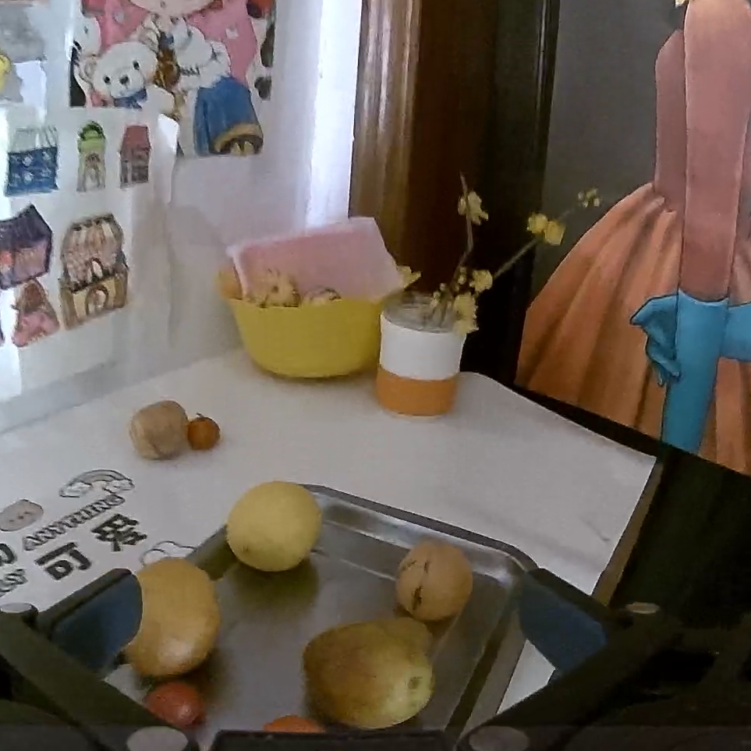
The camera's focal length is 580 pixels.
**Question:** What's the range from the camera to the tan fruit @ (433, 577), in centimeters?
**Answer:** 31.4

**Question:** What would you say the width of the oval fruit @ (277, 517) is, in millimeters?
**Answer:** 55

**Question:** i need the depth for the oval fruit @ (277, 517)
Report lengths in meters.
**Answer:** 0.341

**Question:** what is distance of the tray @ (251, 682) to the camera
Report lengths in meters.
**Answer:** 0.282

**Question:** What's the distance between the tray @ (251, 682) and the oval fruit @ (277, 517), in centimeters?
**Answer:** 10.0

